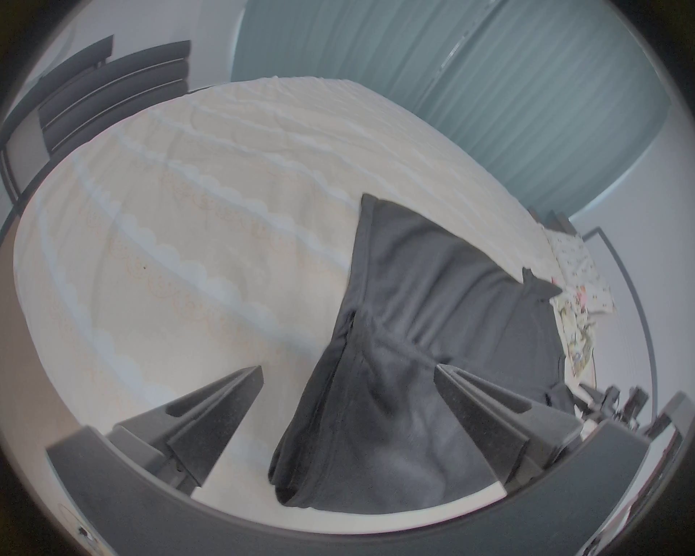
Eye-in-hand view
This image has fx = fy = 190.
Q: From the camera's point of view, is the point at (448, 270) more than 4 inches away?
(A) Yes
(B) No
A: A
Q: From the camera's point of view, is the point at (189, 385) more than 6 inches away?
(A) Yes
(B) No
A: B
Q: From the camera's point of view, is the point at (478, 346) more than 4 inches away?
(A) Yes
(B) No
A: A
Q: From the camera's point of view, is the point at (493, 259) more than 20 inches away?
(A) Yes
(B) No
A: B
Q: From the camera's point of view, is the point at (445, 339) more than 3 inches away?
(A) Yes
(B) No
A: A
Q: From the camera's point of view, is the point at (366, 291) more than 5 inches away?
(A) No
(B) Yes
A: B
